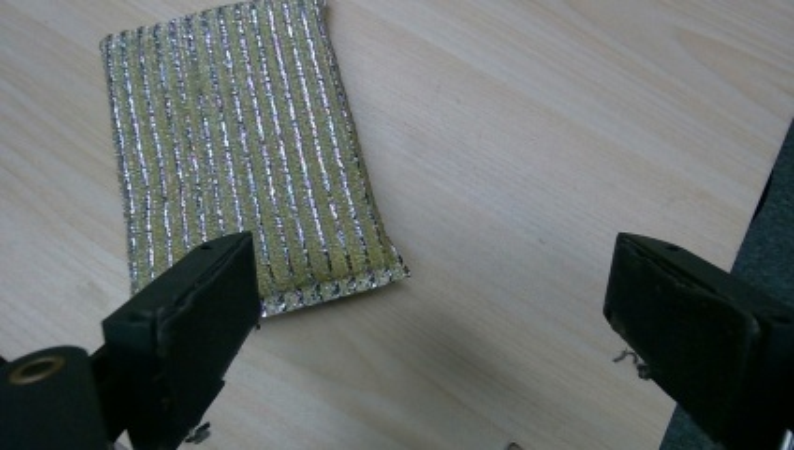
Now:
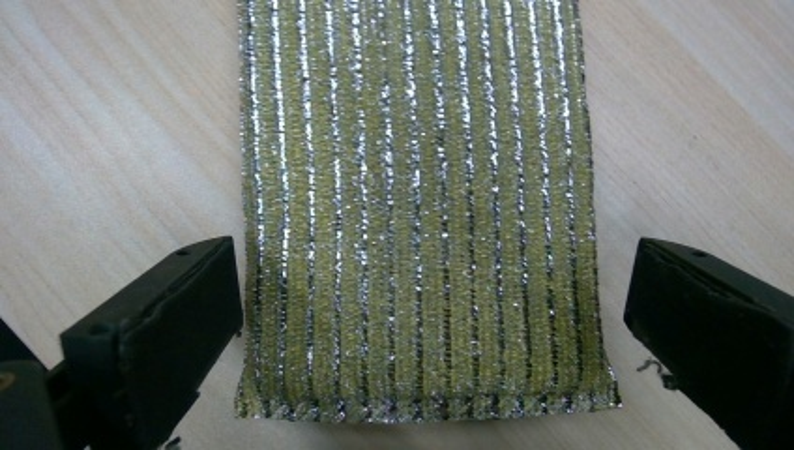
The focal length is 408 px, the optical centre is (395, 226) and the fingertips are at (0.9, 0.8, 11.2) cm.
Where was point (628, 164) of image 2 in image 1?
[398, 113]
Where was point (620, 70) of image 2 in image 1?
[378, 58]
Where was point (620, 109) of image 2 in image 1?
[385, 81]
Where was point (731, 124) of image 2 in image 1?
[461, 73]
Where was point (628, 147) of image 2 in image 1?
[395, 103]
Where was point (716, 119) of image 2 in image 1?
[450, 72]
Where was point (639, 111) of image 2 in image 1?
[398, 79]
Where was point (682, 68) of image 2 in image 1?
[420, 48]
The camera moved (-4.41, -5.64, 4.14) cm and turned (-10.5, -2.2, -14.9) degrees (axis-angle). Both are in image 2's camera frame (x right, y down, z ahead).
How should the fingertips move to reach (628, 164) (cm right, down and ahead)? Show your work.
In image 1: (398, 113)
Lens distortion: small
Corrected for the turn = (398, 113) rotated by (10.5, 2.2, 14.9) degrees = (456, 35)
Parallax in x = 456 - 628 = -172 px
Pixels from centre = 456 - 395 = 61 px
Depth = (focal length * move right - pixels from centre * move ahead) / parallax = (408 * (-4.41) - 61 * 4.14) / (-172) = (-1799.28 - 252.54) / (-172) = -2051.82 / (-172) = 11.9 cm
Right of the camera = (x - centre x) * depth / focal length = (628 - 395) * 11.9 / 408 = 6.8 cm
Down from the camera = (y - centre y) * depth / focal length = (164 - 226) * 11.9 / 408 = -1.8 cm
From the fingertips = (right, down, depth) - fingertips = (6.8, -1.8, 11.9) - (0.9, 0.8, 11.2) = (5.9, -2.6, 0.7) cm
Is that point where the fingertips would close? no
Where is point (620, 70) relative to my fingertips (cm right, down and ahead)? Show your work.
In image 1: (378, 58)
Lens distortion: small
Corrected for the turn = (378, 58) rotated by (10.5, 2.2, 14.9) degrees = (451, -34)
Parallax in x = 451 - 620 = -169 px
Pixels from centre = 451 - 395 = 56 px
Depth = (focal length * move right - pixels from centre * move ahead) / parallax = (408 * (-4.41) - 56 * 4.14) / (-169) = (-1799.28 - 231.84) / (-169) = -2031.12 / (-169) = 12.0 cm
Right of the camera = (x - centre x) * depth / focal length = (620 - 395) * 12.0 / 408 = 6.6 cm
Down from the camera = (y - centre y) * depth / focal length = (70 - 226) * 12.0 / 408 = -4.6 cm
From the fingertips = (right, down, depth) - fingertips = (6.6, -4.6, 12.0) - (0.9, 0.8, 11.2) = (5.7, -5.4, 0.8) cm
Is that point where the fingertips would close? no
